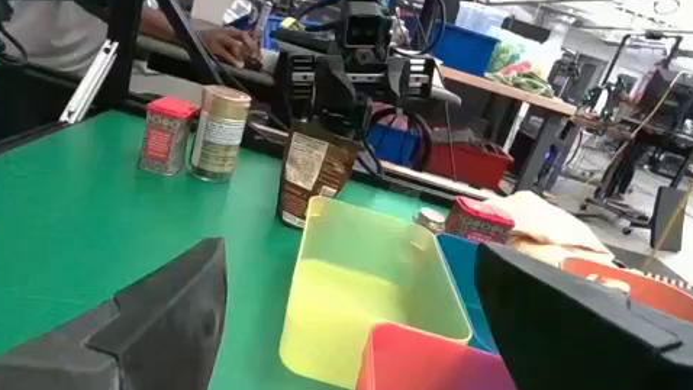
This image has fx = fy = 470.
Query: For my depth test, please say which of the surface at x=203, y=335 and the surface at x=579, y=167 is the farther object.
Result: The surface at x=579, y=167
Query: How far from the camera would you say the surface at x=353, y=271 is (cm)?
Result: 49.0 centimeters
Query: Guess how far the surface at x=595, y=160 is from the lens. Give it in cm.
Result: 479.0 centimeters
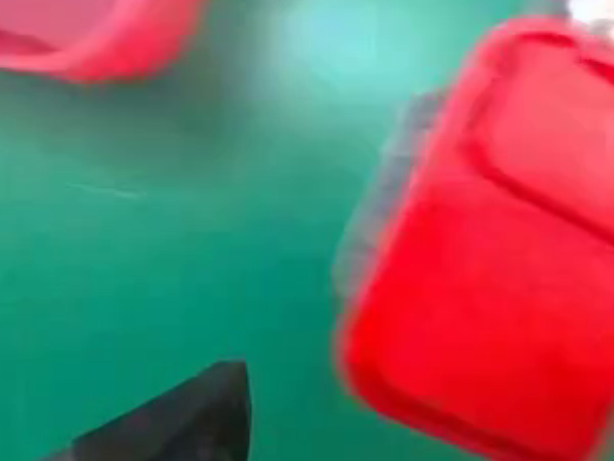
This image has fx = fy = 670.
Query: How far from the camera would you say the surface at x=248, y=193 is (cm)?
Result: 19.8 centimeters
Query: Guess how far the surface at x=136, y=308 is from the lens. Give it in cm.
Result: 20.4 centimeters
